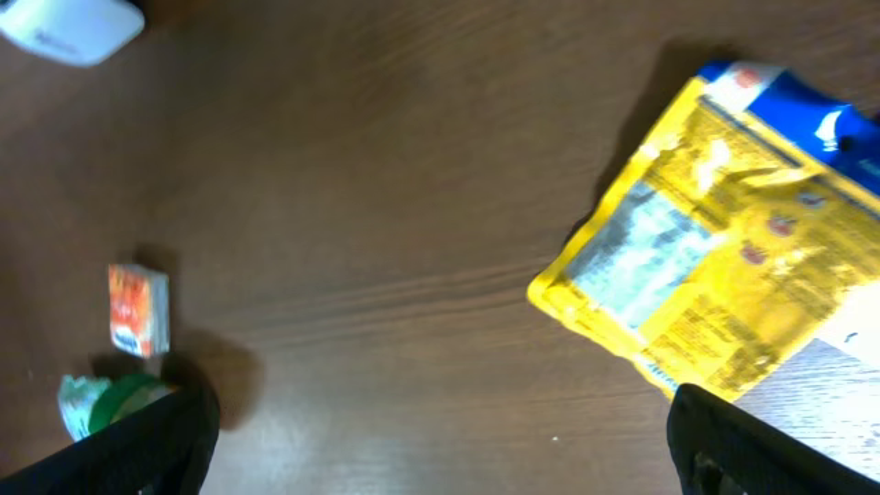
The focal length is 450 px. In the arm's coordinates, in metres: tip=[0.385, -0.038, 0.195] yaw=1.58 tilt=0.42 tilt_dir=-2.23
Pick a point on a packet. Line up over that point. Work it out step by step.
Packet: pixel (722, 253)
Spot straight below the gripper: (543, 249)
Offset right in the picture ≈ 0.092 m
Offset up in the picture ≈ 0.008 m
Picture right, in the arm's axes = (cos(yaw), sin(yaw)) = (cos(1.58), sin(1.58)) = (-0.009, 1.000)
Picture up, in the arm's axes = (-sin(yaw), cos(yaw)) = (-1.000, -0.009)
Move = offset right * picture right + offset up * picture up = 0.092 * (-0.009, 1.000) + 0.008 * (-1.000, -0.009) = (-0.009, 0.092) m
New position = tip + move = (0.385, -0.038) + (-0.009, 0.092) = (0.376, 0.054) m
Distance to move = sqrt((-0.009)^2 + 0.092^2) = 0.092 m
Lined up already (within 0.02 m)? 0.092 >= 0.02, so no
